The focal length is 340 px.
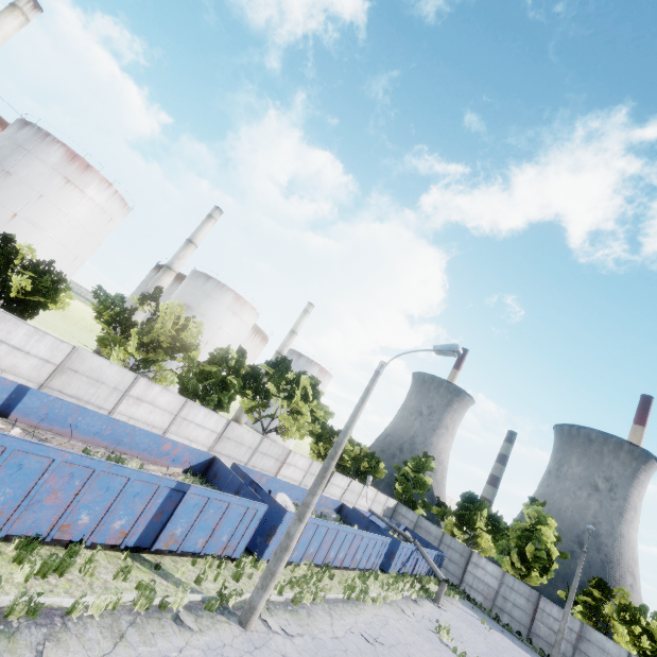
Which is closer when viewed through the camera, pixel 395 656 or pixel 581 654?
pixel 395 656

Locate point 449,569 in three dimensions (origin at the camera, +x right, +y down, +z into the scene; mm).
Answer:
(11681, 23354, 32990)

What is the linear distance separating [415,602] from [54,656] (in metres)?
21.4

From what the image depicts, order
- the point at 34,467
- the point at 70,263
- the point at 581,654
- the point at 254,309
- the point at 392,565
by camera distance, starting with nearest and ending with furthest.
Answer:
the point at 34,467 → the point at 392,565 → the point at 581,654 → the point at 70,263 → the point at 254,309

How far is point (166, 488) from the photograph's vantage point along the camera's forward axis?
10.3m

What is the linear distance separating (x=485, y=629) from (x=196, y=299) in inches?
1884

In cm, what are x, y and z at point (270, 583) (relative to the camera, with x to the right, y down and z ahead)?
(-174, 756, 1009)

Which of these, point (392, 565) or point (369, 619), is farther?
point (392, 565)

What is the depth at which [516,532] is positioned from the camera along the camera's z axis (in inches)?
1320

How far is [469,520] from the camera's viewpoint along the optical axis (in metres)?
37.1

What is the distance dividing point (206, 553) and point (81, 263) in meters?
41.2

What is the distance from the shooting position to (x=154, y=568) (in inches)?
392

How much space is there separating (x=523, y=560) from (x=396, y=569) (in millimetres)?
15376

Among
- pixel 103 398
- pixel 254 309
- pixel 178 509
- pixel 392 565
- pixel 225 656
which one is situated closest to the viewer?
pixel 225 656

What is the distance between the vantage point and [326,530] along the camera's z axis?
16912 mm

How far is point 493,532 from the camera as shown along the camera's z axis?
35810 mm

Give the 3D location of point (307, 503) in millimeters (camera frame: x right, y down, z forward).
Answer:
(-683, 5562, 10784)

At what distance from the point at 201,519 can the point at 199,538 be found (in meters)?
0.72

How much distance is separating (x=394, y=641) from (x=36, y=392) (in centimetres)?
1694

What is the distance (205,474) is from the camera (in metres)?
16.1

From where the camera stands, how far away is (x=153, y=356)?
16.4 m

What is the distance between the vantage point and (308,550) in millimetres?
16177

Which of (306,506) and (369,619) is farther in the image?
(369,619)
